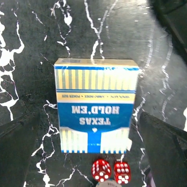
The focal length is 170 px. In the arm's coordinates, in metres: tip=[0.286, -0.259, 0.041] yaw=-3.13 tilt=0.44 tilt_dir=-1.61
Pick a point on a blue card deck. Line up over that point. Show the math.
Blue card deck: pixel (96, 105)
Where the gripper would land: (89, 115)
Offset right in the image ≈ 0.007 m
Offset up in the image ≈ 0.010 m
Image right, in the arm's axes = (cos(yaw), sin(yaw)) = (cos(-3.13), sin(-3.13)) = (-1.000, -0.012)
Image up, in the arm's axes = (-sin(yaw), cos(yaw)) = (0.012, -1.000)
Move = offset right × image right + offset up × image up = 0.007 × (-1.000, -0.012) + 0.010 × (0.012, -1.000) = (-0.007, -0.010) m
Target = tip + move = (0.286, -0.259) + (-0.007, -0.010) = (0.279, -0.269) m
Length of the move = √((-0.007)² + (-0.010)²) = 0.012 m
Lined up already (within 0.02 m)? 0.012 < 0.02, so yes
